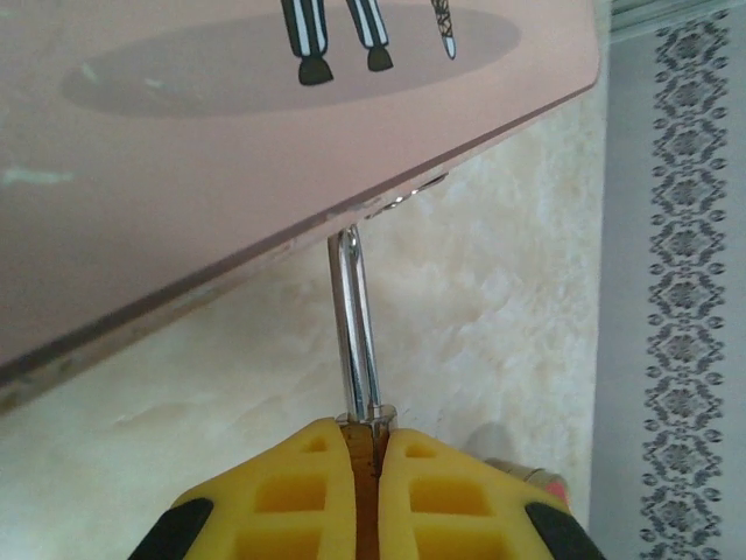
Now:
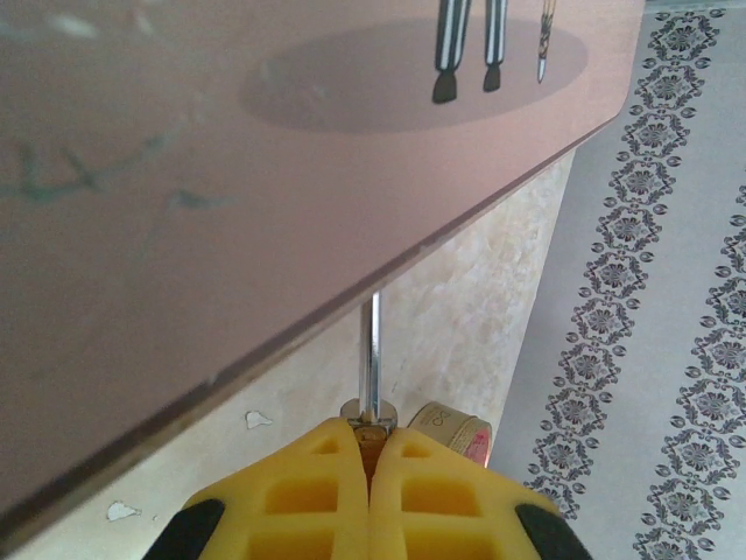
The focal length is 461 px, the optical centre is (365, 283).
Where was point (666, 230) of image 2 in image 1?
[730, 236]
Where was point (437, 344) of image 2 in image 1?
[481, 392]
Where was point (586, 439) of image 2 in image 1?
[704, 490]
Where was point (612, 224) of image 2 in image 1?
[667, 242]
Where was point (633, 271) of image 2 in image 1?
[705, 286]
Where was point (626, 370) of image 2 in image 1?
[729, 400]
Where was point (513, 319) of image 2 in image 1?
[575, 358]
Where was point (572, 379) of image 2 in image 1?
[667, 420]
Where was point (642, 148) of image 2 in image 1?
[679, 159]
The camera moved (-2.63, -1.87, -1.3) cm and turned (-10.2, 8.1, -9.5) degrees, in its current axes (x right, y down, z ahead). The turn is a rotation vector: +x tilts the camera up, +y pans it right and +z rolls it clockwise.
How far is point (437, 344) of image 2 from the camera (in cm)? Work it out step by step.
In image 1: (481, 392)
Lens distortion: small
Without the rotation = (481, 392) rotated by (10.2, -8.1, 9.5) degrees = (400, 318)
Parallax in x = 400 − 437 = -37 px
Pixels from centre = 400 − 365 = 35 px
Depth = (focal length × move right − pixels from centre × move ahead) ÷ parallax = (461 × (-2.63) − 35 × (-1.3)) ÷ (-37) = (-1212.43 − (-45.5)) ÷ (-37) = -1166.93 ÷ (-37) = 31.5 cm
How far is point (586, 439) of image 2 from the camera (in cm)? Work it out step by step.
In image 1: (704, 490)
Lens distortion: small
Without the rotation = (704, 490) rotated by (10.2, -8.1, 9.5) degrees = (569, 426)
Parallax in x = 569 − 586 = -17 px
Pixels from centre = 569 − 365 = 204 px
Depth = (focal length × move right − pixels from centre × move ahead) ÷ parallax = (461 × (-2.63) − 204 × (-1.3)) ÷ (-17) = (-1212.43 − (-265.2)) ÷ (-17) = -947.23 ÷ (-17) = 55.7 cm
